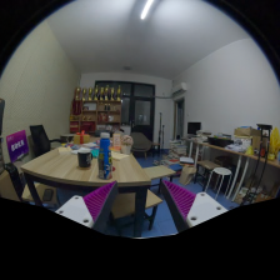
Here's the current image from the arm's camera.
(1) Looking at this photo, what's the depth of the wooden table at x=63, y=171? Round it. Use a full sentence.
Solution: The wooden table at x=63, y=171 lies at roughly 0.5 m from the camera.
(2) Range to the spot at pixel x=168, y=111? Round it. Use a full sentence.
Solution: The distance from the camera to the spot at pixel x=168, y=111 comes out to 4.4 m.
(3) How far off is the spot at pixel x=158, y=129 from whoever took this picture? Round it. Use a full sentence.
Solution: The spot at pixel x=158, y=129 sits 4.4 m from the camera.
